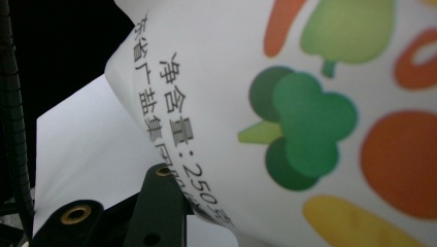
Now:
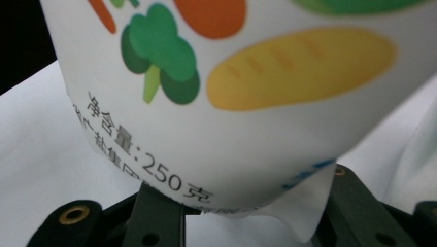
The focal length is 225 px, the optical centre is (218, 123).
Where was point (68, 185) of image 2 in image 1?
hidden
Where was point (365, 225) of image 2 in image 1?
out of view
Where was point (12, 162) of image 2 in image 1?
[102, 152]
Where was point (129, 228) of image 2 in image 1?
on the gripper
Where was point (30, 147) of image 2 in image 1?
[115, 141]
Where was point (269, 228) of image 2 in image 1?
out of view
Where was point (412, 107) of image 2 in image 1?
out of view
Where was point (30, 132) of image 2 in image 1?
[114, 126]
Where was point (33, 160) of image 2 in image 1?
[118, 154]
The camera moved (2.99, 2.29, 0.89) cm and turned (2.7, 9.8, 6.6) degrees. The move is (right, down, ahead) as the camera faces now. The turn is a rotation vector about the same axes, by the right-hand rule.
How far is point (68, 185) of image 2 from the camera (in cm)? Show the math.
Same point in image 1: hidden, so can't triangulate
Depth ≈ 16.2 cm
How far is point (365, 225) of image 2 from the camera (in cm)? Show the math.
Same point in image 1: out of view, so can't triangulate
Depth ≈ 5.4 cm
